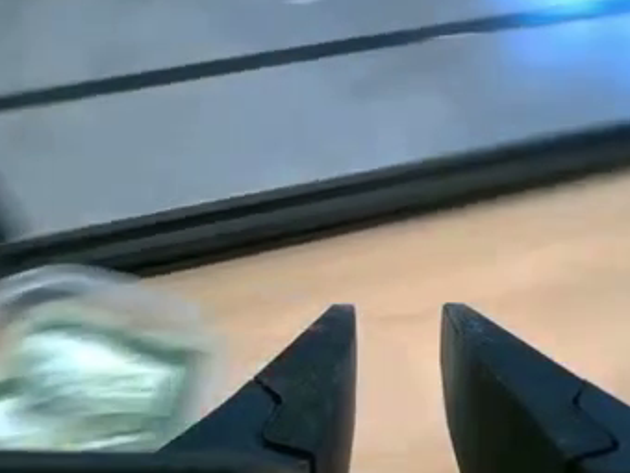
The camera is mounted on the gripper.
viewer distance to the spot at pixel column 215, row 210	26.7 cm
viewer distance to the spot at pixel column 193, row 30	144.9 cm
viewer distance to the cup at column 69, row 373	17.3 cm
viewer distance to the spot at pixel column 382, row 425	22.6 cm
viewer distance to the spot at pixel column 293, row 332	24.9 cm
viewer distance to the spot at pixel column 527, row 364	7.8 cm
